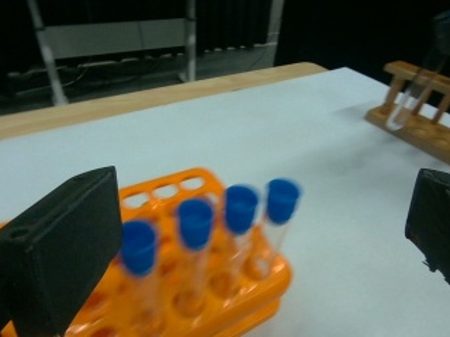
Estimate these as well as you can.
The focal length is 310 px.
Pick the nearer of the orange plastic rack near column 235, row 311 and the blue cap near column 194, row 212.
The blue cap.
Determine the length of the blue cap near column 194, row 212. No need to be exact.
21 millimeters.
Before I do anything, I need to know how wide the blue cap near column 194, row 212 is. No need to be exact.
13 millimeters.
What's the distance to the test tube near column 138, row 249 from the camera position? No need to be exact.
109 millimeters.
